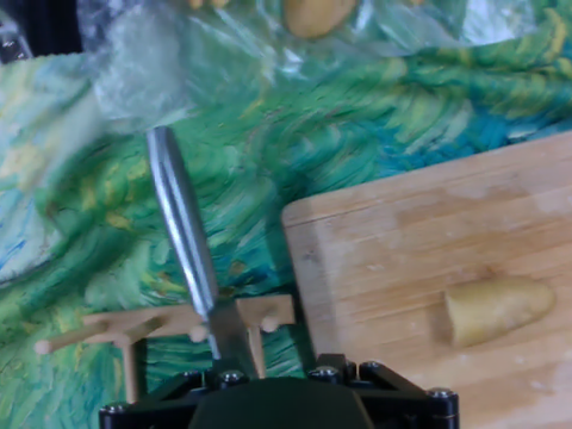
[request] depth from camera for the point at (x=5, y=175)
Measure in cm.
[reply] about 41.9 cm
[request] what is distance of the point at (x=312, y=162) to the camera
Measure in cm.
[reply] about 41.0 cm
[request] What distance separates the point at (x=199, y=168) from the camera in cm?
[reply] about 41.6 cm
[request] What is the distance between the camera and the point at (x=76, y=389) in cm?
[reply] about 41.1 cm
